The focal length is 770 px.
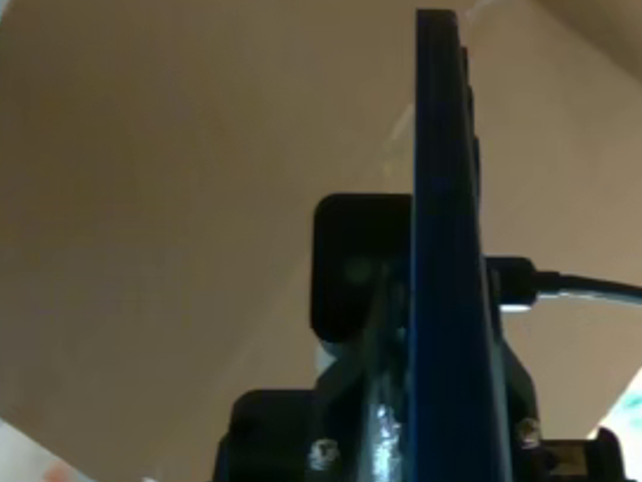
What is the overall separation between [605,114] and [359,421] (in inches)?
28.05

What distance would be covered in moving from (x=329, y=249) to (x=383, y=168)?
1.999 ft

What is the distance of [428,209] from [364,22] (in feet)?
2.324

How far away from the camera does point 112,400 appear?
2.925 feet

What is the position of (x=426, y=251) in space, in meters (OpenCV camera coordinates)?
(0.016, 0.002, 0.115)

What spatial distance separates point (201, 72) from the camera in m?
0.828

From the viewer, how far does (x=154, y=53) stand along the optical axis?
0.834m

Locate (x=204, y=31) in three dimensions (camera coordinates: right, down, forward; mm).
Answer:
(-109, -207, 823)

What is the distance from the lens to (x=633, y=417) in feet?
6.993

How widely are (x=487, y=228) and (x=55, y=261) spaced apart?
0.455 m

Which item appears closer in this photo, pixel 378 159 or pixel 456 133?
pixel 456 133

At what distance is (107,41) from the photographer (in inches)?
33.07

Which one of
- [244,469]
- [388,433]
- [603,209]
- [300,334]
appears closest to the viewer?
[388,433]

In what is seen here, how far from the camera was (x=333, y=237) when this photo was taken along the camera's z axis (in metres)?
0.214

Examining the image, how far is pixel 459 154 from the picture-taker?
134mm

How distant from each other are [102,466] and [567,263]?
56.3 centimetres

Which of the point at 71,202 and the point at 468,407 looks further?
the point at 71,202

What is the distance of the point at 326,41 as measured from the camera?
2.643 feet

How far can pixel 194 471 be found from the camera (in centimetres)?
88.4

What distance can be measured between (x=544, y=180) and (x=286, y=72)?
287 mm

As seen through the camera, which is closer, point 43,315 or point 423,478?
point 423,478

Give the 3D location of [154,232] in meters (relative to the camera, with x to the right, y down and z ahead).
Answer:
(-0.167, -0.007, 0.858)

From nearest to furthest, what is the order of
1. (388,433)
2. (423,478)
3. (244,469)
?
(423,478)
(388,433)
(244,469)
